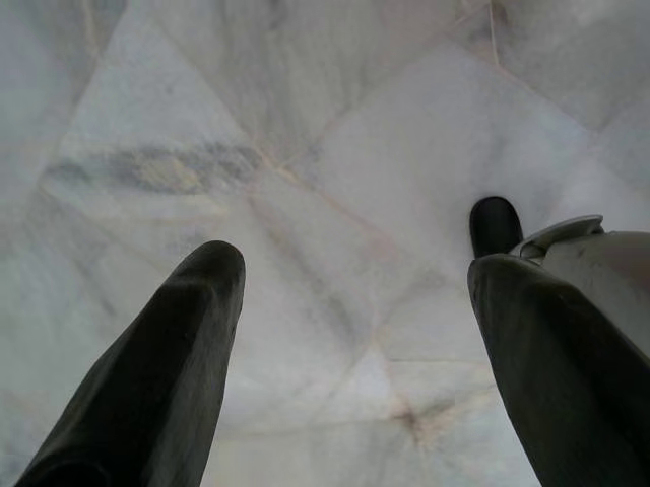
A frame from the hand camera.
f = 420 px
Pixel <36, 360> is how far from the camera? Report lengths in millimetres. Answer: 795 millimetres.
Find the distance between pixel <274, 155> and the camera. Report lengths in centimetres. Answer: 64.7 centimetres.
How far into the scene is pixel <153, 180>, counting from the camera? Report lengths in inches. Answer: 27.0 inches.
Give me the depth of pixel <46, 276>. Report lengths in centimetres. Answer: 75.4 centimetres.
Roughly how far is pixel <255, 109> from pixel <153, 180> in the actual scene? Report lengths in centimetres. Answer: 20.9 centimetres.
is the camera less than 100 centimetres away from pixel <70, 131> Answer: Yep.
